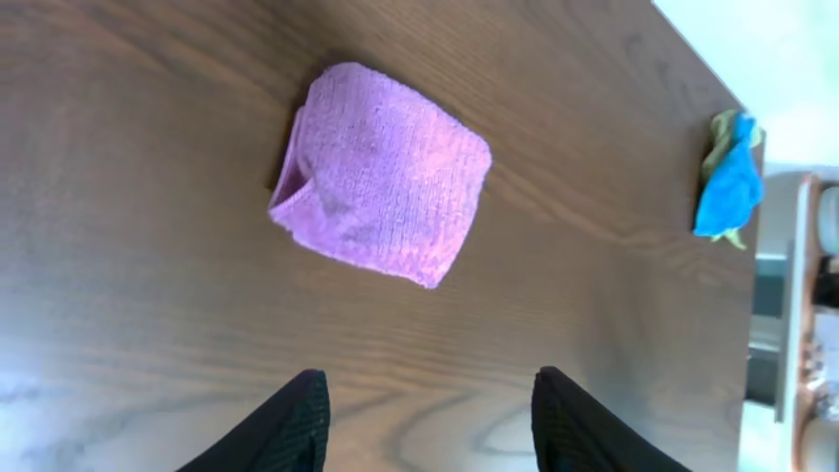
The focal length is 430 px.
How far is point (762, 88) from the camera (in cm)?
74.8
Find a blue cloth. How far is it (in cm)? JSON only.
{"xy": [732, 194], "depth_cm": 64.5}
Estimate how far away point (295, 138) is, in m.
0.264
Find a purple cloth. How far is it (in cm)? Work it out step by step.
Pixel: (374, 202)
Endpoints: (291, 139), (474, 212)
Apparent size = √((474 - 291)² + (212 - 139)²) = 197 px
Real size ≈ 14.2 cm
Distance = focal length × real size / apparent size = 430 × 14.2 / 197 = 31.0 cm
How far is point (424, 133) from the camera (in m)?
0.298
